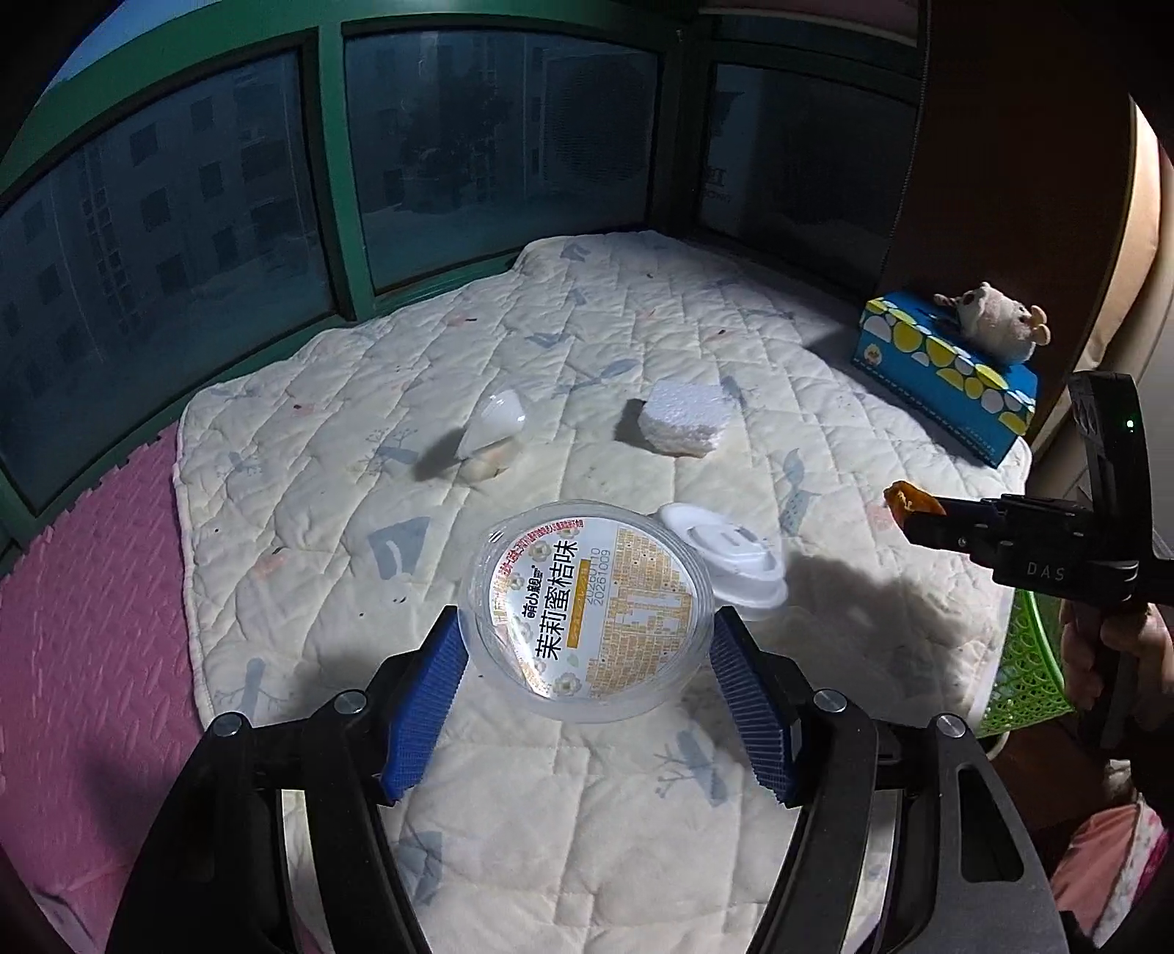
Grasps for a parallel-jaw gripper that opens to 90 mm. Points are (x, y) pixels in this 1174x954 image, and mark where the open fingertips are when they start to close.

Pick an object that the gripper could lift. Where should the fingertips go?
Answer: [[448, 470], [539, 412]]

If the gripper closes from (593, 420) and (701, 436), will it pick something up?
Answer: No

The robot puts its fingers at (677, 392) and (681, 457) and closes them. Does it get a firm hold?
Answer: Yes

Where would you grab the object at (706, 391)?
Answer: [[631, 413], [734, 432]]

